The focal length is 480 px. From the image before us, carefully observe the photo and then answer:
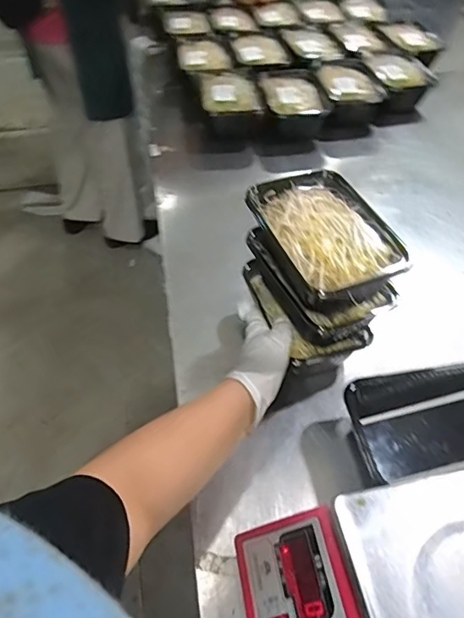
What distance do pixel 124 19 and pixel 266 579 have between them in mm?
1316

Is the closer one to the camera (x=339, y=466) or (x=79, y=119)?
(x=339, y=466)

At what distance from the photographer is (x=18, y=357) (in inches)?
63.75

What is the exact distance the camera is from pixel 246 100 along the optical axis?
0.931m

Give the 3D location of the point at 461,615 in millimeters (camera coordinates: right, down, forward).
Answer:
(172, 230, 360)

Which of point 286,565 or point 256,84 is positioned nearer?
point 286,565

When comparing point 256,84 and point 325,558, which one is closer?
point 325,558

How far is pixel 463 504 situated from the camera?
1.354 ft

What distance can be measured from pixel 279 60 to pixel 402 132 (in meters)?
0.315

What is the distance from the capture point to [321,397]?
0.594m

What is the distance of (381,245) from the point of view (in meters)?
0.500

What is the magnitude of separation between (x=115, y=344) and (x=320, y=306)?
3.829ft

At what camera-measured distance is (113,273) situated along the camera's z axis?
5.992 ft

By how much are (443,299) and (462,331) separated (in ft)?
0.184

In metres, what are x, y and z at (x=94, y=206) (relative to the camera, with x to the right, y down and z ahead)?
(-0.528, -0.395, 1.845)

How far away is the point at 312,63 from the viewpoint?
106.1cm

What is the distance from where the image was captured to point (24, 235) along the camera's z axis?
1951mm

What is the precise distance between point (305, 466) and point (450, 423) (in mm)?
173

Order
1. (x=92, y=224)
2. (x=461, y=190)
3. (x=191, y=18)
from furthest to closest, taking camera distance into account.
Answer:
(x=92, y=224) → (x=191, y=18) → (x=461, y=190)

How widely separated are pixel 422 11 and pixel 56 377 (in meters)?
1.638

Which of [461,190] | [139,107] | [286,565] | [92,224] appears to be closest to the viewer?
[286,565]

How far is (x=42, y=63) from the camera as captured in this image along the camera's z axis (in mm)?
1316

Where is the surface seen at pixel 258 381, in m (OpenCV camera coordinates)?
(0.027, 0.074, 0.494)
